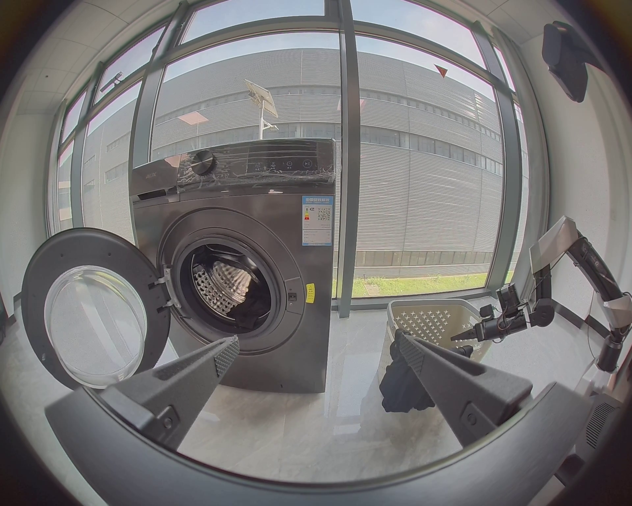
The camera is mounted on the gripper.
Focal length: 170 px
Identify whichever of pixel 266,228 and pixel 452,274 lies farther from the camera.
Pixel 452,274.
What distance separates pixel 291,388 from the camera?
0.539m.
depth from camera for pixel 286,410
0.491m.
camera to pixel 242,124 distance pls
0.829m.
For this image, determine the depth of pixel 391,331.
0.512m.
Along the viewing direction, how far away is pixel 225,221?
0.371m.
